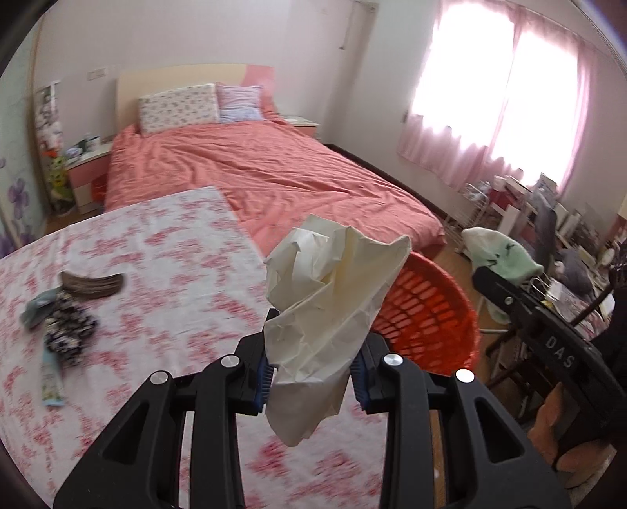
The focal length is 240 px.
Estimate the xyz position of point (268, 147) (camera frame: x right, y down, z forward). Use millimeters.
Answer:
(-278, -687, 1409)

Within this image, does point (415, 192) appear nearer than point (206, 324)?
No

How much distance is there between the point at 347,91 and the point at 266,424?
3330 millimetres

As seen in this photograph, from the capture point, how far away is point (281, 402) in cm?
8.3

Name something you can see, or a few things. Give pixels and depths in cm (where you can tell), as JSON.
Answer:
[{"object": "coral cover", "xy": [267, 168], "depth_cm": 117.4}, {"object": "green sock", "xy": [502, 255]}, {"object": "crumpled cream paper", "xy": [333, 298], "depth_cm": 9.6}, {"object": "basket", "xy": [431, 313], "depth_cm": 41.8}, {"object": "dark patterned cloth", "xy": [69, 329]}, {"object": "small wrapper", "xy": [53, 386]}]

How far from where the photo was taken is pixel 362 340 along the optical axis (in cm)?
8.8

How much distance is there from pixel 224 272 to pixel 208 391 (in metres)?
0.242

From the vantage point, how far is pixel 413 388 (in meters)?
0.062

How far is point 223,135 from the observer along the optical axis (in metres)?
1.483

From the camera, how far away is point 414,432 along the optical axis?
0.151ft

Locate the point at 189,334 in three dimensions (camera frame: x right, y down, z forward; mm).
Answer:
(-127, 81, 217)

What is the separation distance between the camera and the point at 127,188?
2.729 feet

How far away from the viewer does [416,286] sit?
0.432m

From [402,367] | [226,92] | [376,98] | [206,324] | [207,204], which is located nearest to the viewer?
[402,367]

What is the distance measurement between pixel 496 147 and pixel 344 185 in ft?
5.448

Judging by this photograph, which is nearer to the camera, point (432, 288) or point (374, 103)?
point (432, 288)

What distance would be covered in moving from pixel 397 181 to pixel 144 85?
272.3 centimetres

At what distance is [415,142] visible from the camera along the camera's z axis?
7.112 feet
